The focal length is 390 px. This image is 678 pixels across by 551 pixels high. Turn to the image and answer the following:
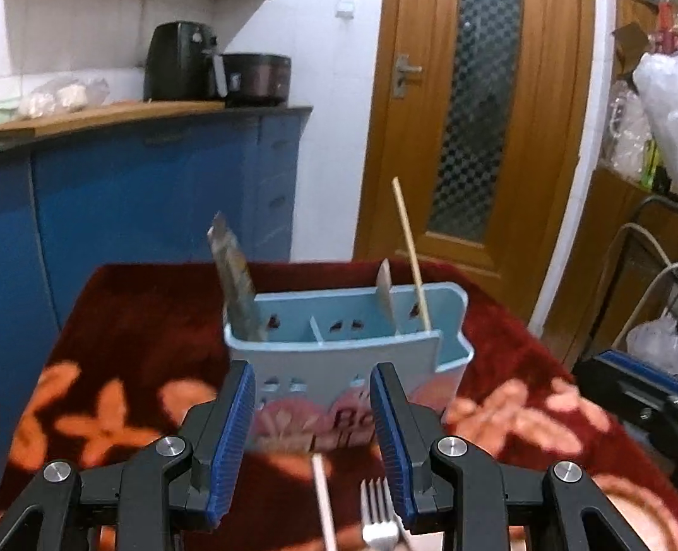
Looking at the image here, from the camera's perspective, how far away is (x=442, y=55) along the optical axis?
4.324 ft

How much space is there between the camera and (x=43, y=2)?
673 millimetres

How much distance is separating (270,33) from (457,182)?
1029mm

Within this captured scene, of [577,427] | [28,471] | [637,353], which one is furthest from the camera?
[637,353]

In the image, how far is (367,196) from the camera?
1636mm

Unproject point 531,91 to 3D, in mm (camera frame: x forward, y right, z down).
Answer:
(1265, 761, -708)

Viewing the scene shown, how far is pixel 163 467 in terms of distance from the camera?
2.71 inches

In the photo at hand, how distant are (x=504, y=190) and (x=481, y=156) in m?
0.164

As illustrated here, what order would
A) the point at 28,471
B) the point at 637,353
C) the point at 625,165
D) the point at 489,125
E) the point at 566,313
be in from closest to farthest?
the point at 28,471
the point at 637,353
the point at 625,165
the point at 566,313
the point at 489,125

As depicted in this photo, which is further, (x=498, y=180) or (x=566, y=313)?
(x=498, y=180)

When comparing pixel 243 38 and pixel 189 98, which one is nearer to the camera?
pixel 189 98

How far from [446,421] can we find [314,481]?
0.152 m

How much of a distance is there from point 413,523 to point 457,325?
0.276m

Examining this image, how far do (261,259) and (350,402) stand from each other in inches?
51.61

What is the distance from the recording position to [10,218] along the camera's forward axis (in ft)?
1.526

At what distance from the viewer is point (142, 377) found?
32.5cm

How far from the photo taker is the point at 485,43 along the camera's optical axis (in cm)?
125.2

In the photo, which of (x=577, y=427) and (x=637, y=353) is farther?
(x=637, y=353)

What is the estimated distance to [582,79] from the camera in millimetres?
1172

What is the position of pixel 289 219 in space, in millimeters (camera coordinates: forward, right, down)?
(1723, -220, -248)

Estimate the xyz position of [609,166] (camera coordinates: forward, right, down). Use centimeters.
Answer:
(107.8, 94.5, -36.9)

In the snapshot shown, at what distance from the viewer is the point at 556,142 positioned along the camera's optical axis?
4.303 feet

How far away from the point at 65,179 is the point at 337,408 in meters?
0.634
